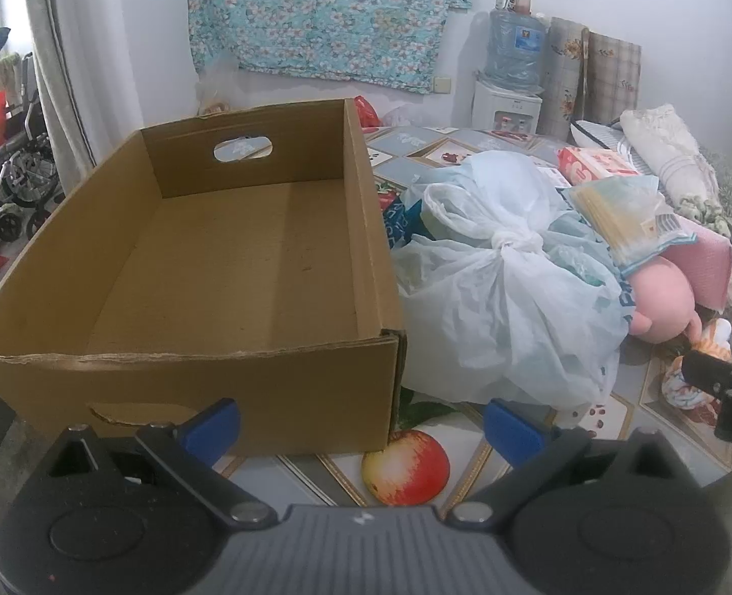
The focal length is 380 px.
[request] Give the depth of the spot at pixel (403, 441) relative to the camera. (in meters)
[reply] Maybe 0.227m.
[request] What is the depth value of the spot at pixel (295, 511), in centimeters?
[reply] Depth: 5.9cm.
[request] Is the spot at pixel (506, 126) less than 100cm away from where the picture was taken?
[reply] no
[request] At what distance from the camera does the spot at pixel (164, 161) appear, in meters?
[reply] Its depth is about 0.436m.
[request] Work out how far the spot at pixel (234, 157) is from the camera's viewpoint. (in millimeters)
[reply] I'd say 462mm.
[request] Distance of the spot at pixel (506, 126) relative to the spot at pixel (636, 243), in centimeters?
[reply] roughly 159.6cm
